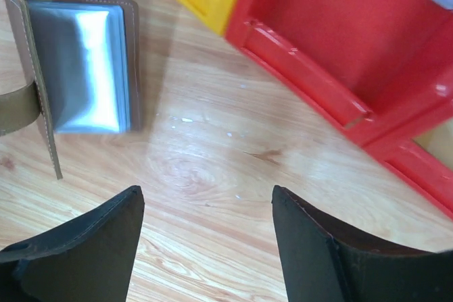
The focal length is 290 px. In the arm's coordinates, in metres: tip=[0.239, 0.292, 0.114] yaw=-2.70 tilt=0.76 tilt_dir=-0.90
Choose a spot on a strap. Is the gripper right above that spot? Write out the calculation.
Strap: pixel (12, 108)
Where the gripper would land: (227, 165)
Offset right in the image ≈ -0.091 m
Offset up in the image ≈ 0.045 m
Image right, in the arm's axes = (cos(yaw), sin(yaw)) = (cos(-2.70), sin(-2.70)) = (-0.904, -0.427)
Image up, in the arm's axes = (-sin(yaw), cos(yaw)) = (0.427, -0.904)
Move = offset right · image right + offset up · image up = -0.091 · (-0.904, -0.427) + 0.045 · (0.427, -0.904) = (0.101, -0.002) m
Goal = tip + move = (0.239, 0.292) + (0.101, -0.002) = (0.340, 0.290) m
Length of the move = √(0.101² + (-0.002)²) = 0.101 m
Lined up (within 0.02 m)? 0.101 ≥ 0.02, so no
